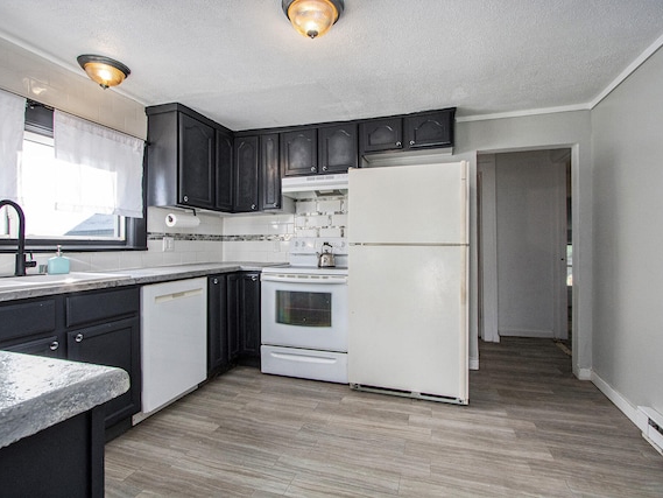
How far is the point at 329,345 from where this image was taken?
9.45 feet

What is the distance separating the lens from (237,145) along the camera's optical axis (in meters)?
3.56

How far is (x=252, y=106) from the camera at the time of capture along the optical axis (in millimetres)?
2925

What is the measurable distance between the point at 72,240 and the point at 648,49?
3.75 metres

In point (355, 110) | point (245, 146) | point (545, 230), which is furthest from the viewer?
point (545, 230)

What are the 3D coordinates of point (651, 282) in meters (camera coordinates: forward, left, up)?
(2.11, -1.87, -0.20)

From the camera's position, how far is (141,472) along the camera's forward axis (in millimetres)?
1764

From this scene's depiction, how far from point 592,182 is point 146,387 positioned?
359 centimetres

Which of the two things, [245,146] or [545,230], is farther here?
[545,230]

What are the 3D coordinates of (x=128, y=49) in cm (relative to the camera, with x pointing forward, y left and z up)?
(206, 117, 115)

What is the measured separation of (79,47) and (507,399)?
3.55 m

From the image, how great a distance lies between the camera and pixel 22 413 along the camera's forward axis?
1.25 feet

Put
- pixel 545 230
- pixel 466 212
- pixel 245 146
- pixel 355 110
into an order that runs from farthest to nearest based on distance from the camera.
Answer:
pixel 545 230
pixel 245 146
pixel 355 110
pixel 466 212

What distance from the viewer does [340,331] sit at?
2844 millimetres

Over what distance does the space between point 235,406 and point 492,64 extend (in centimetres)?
279

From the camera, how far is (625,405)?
2.37m

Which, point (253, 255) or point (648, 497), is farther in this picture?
point (253, 255)

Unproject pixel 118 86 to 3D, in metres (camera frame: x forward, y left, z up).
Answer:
(2.56, 1.52, 1.16)

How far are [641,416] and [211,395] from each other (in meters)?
2.73

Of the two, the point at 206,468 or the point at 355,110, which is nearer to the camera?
the point at 206,468

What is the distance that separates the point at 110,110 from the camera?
2578mm

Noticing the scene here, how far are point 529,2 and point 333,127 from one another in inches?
71.4

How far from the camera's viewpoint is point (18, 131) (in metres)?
2.04
